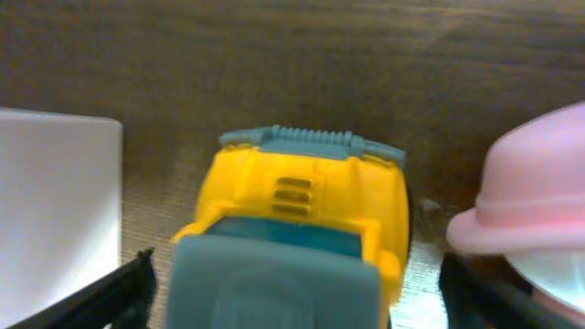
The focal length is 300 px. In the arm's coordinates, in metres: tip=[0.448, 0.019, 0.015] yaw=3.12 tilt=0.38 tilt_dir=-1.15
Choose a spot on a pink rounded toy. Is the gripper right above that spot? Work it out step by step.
Pink rounded toy: pixel (539, 193)
Where the gripper would land: (299, 244)
Gap right in the image ≈ 0.061 m
Gap up in the image ≈ 0.030 m
Image right, in the arm's axes = (cos(yaw), sin(yaw)) = (cos(3.12), sin(3.12)) = (-1.000, 0.022)
Image up, in the arm's axes = (-sin(yaw), cos(yaw)) = (-0.022, -1.000)
Move = gap right × image right + gap up × image up = 0.061 × (-1.000, 0.022) + 0.030 × (-0.022, -1.000) = (-0.062, -0.029) m
New position = tip + move = (0.448, 0.019) + (-0.062, -0.029) = (0.386, -0.010) m
Length of the move = √((-0.062)² + (-0.029)²) = 0.068 m
Lined up (within 0.02 m)? 0.068 ≥ 0.02, so no
